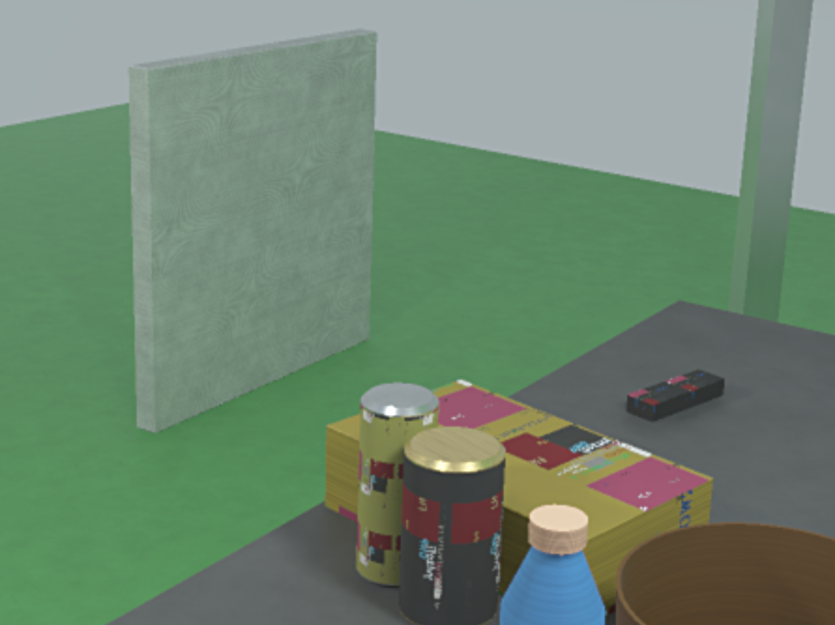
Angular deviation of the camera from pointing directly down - 71 deg
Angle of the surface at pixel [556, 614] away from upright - 23 deg
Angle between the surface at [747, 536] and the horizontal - 86 deg
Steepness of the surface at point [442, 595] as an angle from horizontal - 90 deg
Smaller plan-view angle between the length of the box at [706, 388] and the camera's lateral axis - 42 deg
